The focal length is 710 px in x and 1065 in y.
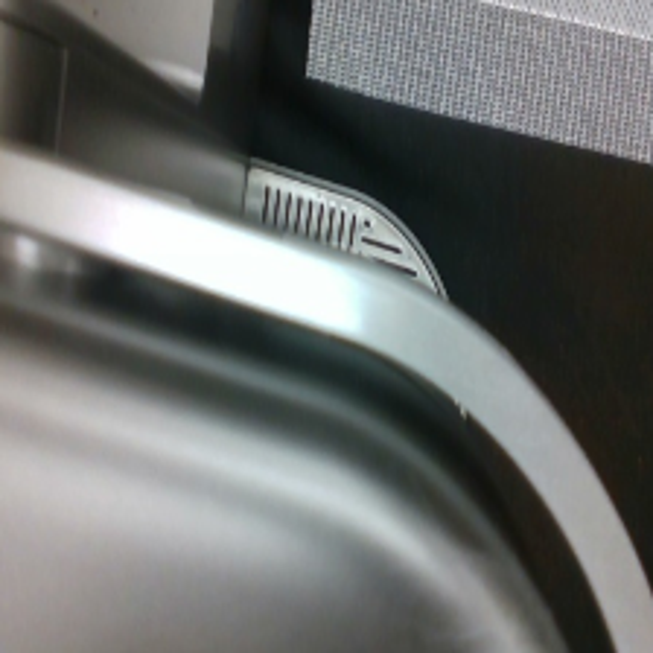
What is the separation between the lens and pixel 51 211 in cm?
10.4

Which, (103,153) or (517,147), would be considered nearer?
(103,153)

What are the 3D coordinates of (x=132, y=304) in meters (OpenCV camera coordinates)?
(-0.030, -0.002, 0.106)

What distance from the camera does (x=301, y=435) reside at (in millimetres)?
93

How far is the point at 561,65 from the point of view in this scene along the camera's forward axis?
1.253ft

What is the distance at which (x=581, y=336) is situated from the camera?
389 mm

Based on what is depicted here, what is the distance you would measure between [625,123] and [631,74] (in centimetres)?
1.7

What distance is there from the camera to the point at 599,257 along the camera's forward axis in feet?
1.27

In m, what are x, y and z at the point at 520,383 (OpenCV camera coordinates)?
(0.025, 0.005, 0.099)

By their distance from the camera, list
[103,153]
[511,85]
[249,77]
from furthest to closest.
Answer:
[511,85] > [249,77] > [103,153]

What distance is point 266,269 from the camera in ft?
0.33

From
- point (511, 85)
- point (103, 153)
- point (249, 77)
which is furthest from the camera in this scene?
point (511, 85)

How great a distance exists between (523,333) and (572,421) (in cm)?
4.2

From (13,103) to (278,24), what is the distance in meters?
0.26

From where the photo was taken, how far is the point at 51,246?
0.11m

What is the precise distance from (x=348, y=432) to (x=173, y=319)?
29mm

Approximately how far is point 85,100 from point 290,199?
21.1cm

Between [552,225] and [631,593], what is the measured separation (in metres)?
0.30

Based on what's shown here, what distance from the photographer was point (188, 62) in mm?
254

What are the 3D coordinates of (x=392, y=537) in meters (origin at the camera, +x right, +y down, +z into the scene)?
(0.007, 0.017, 0.089)

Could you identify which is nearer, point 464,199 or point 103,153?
point 103,153

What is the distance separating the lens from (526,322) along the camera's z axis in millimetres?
390

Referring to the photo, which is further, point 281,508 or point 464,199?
point 464,199
